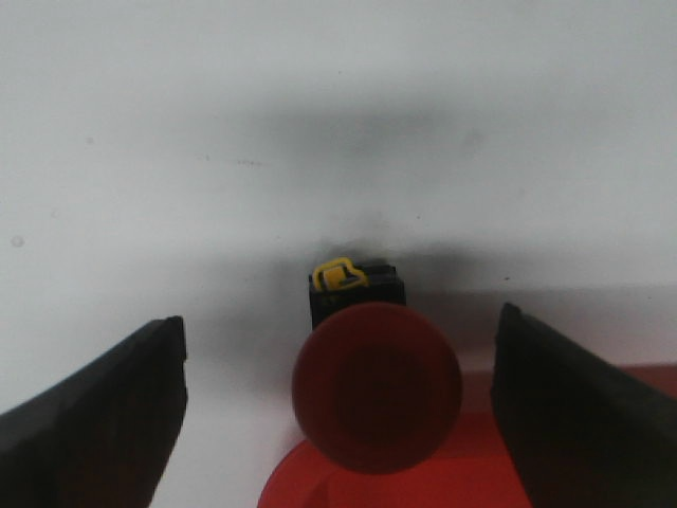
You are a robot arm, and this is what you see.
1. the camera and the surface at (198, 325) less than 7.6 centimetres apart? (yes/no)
No
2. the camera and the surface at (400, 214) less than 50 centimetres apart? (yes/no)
Yes
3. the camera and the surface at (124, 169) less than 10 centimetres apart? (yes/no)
No
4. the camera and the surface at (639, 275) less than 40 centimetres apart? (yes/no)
Yes
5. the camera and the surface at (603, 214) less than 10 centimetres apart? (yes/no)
No
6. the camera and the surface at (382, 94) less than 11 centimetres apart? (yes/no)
No
